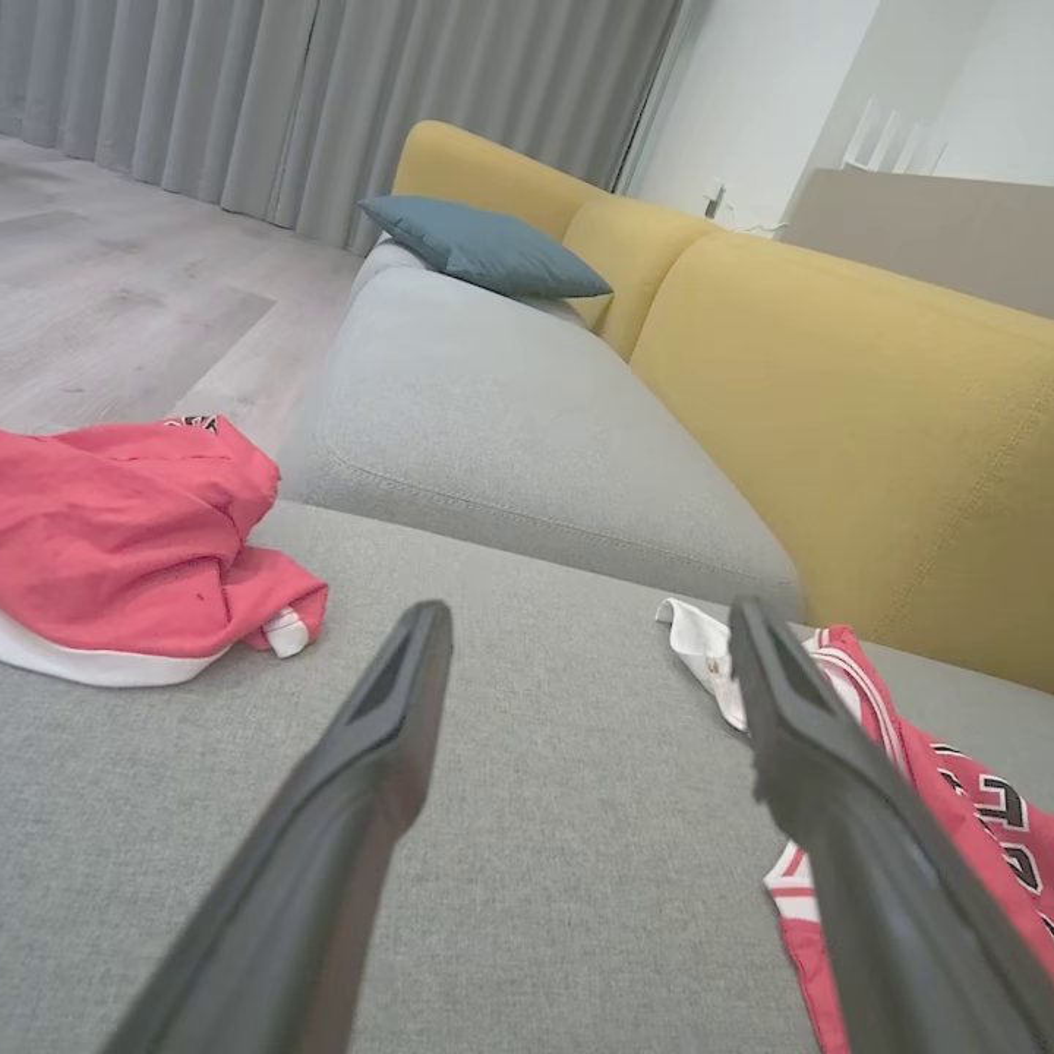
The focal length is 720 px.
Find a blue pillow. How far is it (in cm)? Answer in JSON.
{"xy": [472, 243], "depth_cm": 158.9}
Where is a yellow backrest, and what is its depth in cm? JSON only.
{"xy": [959, 451], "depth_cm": 70.2}
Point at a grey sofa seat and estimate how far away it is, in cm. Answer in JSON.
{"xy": [485, 434], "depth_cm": 71.4}
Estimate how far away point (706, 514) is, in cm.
77.7
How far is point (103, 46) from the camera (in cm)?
282.0
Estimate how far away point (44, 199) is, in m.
2.211
